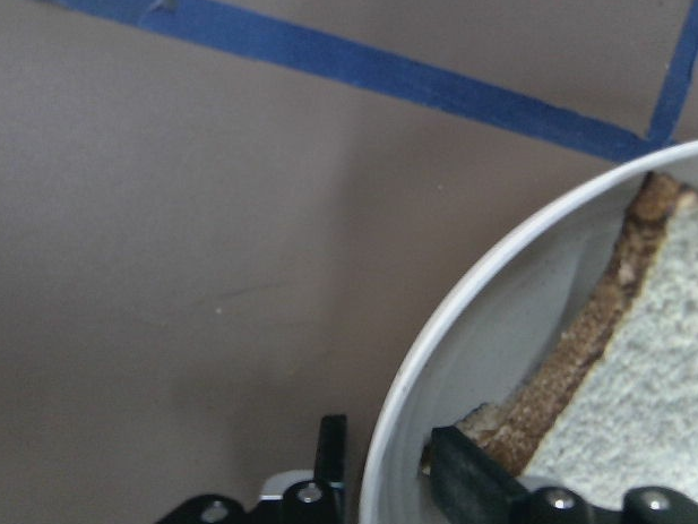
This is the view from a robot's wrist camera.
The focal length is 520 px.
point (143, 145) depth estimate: 12.3 centimetres.
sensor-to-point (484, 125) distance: 14.2 centimetres.
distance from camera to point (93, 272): 12.9 centimetres.
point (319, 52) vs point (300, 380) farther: Point (300, 380).
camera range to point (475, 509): 11.9 centimetres.
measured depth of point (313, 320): 14.6 centimetres.
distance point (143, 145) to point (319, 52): 4.7 centimetres.
